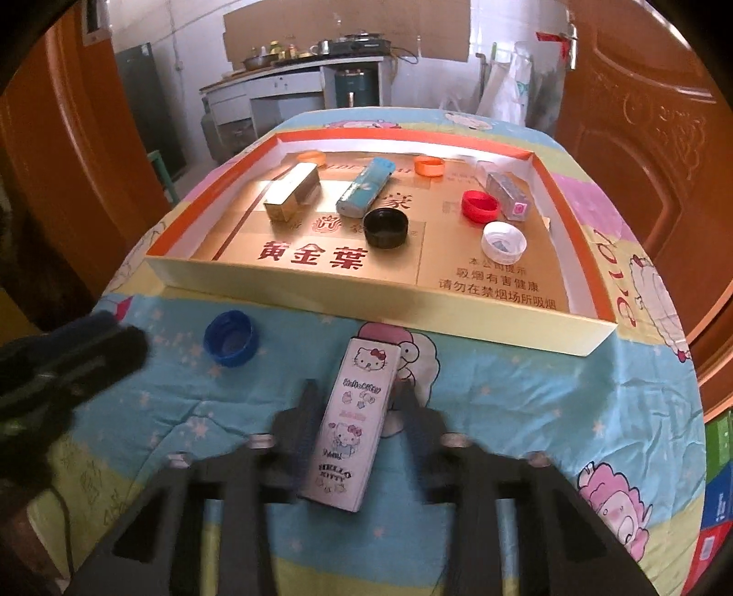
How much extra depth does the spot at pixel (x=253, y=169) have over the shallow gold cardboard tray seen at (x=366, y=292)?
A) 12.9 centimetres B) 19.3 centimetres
A) 12.9 centimetres
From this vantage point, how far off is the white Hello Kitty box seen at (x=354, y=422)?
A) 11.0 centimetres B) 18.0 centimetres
A) 11.0 centimetres
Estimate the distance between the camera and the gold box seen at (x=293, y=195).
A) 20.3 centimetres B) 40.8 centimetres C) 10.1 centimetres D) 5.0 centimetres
A) 20.3 centimetres
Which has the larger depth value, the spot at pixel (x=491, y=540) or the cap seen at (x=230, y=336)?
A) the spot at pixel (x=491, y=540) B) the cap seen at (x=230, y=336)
B) the cap seen at (x=230, y=336)
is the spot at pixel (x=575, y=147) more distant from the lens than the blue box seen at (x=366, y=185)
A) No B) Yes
B) Yes
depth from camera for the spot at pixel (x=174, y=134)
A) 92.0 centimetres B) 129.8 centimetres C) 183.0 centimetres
C) 183.0 centimetres
